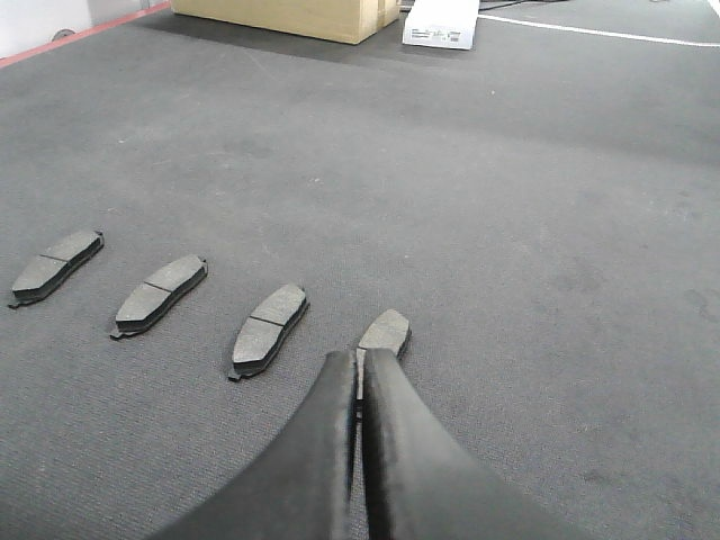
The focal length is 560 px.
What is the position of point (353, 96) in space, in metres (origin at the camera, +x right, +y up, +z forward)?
(-0.009, 0.257, 0.914)

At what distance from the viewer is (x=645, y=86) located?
39.49 inches

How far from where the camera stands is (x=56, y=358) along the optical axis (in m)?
0.448

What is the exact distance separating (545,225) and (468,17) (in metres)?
0.692

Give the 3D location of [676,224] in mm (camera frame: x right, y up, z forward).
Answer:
(360, 32, 637)

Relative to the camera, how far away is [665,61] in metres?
1.126

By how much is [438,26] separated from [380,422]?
113.9 centimetres

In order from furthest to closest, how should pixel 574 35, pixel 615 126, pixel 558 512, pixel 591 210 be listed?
pixel 574 35 → pixel 615 126 → pixel 591 210 → pixel 558 512

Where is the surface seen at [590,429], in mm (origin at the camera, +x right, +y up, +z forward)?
(168, -129, 409)

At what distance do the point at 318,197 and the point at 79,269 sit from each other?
26.3cm

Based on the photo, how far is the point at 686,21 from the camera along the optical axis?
4.548 ft

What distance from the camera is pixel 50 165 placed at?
691 mm

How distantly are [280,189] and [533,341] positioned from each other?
0.342 m

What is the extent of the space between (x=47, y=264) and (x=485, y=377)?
1.332 feet

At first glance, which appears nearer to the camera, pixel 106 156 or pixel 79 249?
pixel 79 249

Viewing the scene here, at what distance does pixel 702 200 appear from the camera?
68.3 cm

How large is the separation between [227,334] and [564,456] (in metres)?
0.277

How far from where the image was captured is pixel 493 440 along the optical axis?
39.9 centimetres

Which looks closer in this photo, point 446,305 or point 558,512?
point 558,512

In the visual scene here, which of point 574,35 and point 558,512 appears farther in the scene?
point 574,35

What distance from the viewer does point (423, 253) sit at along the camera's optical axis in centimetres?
57.2

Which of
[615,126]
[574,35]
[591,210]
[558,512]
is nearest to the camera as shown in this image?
[558,512]

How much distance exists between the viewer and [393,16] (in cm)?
126.4
